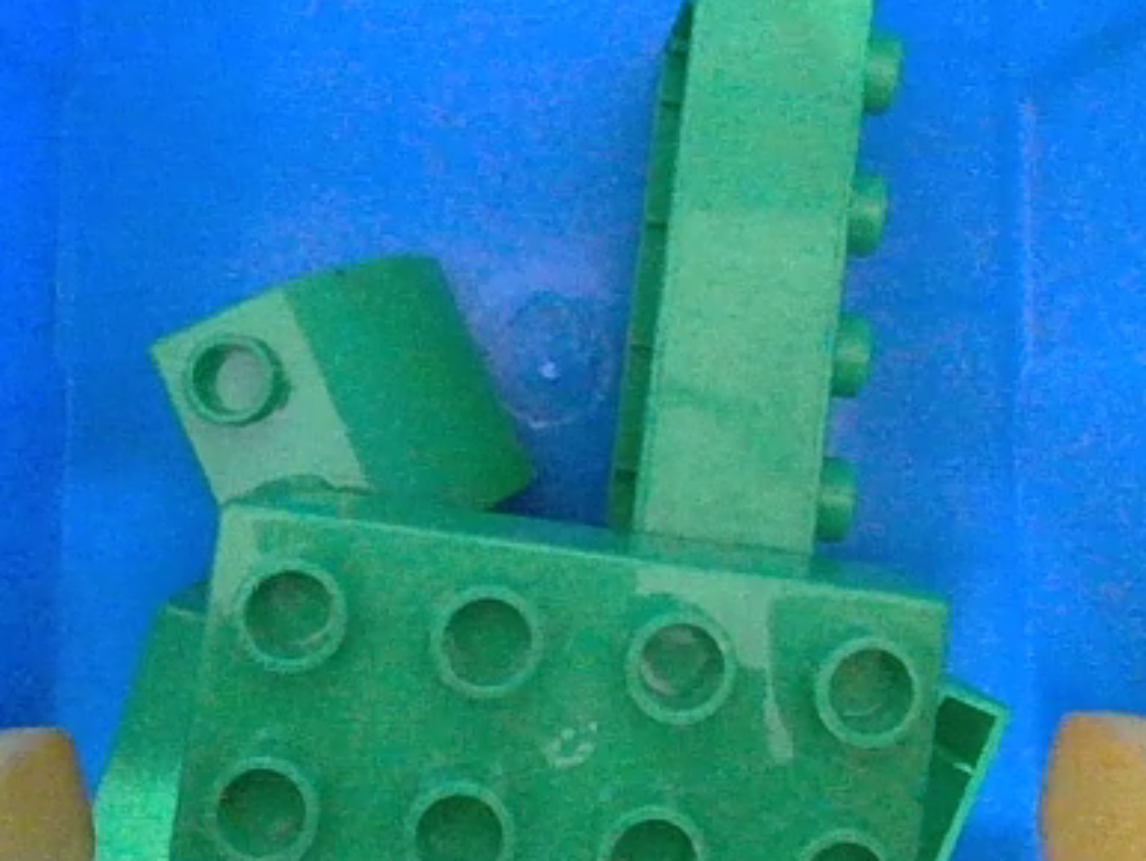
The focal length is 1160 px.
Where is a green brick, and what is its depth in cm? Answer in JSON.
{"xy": [521, 714], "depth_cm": 8.6}
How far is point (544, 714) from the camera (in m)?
0.086
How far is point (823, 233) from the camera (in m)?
0.108
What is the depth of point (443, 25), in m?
0.149
